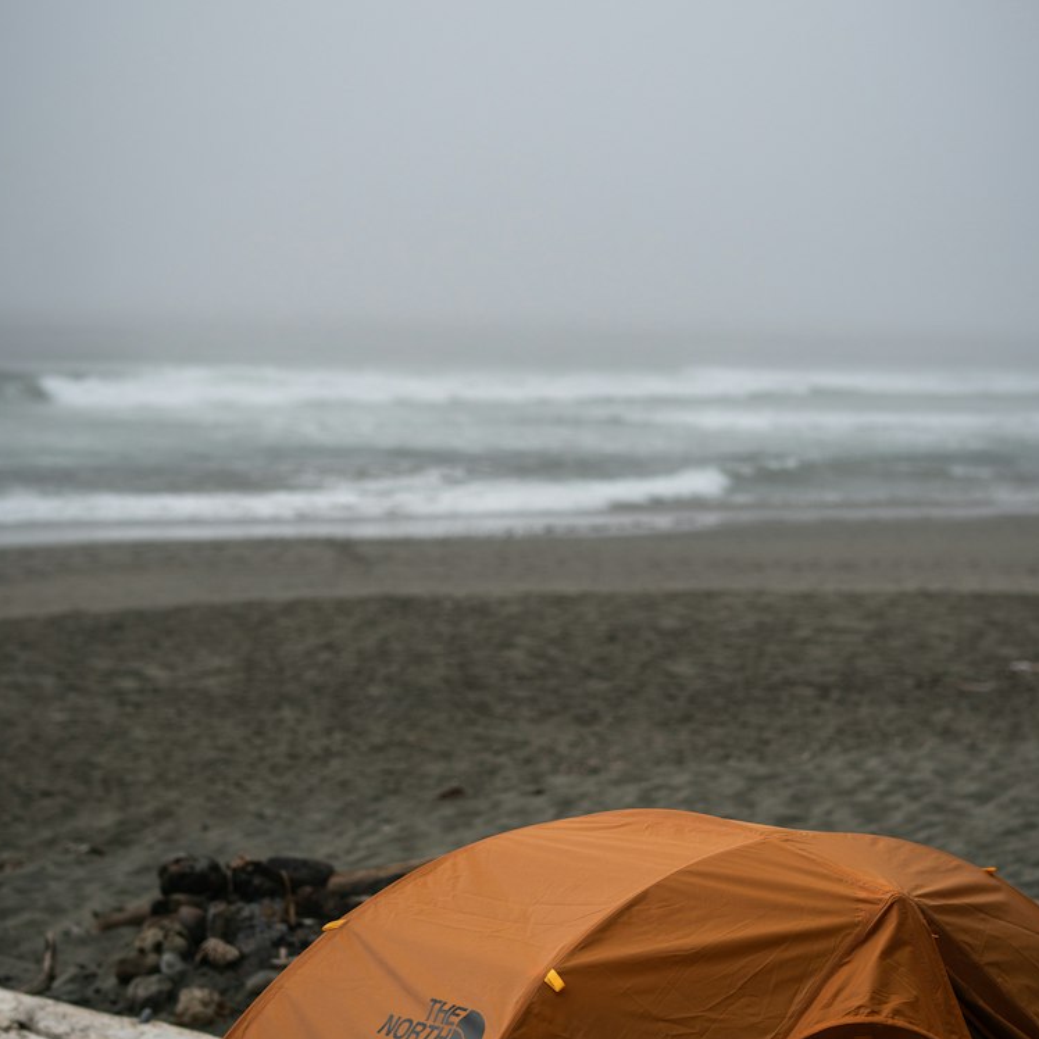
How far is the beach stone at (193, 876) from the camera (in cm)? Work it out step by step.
Edge pixels: (157, 875), (229, 881)
Actual size: about 36.0 cm
Size in pixels = sqrt((229 - 157)^2 + (881 - 875)^2) = 72 px
Focal length: about 1490 px
Distance = focal length * actual size / size in pixels = 1490 * 36.0 / 72 = 745.0 cm
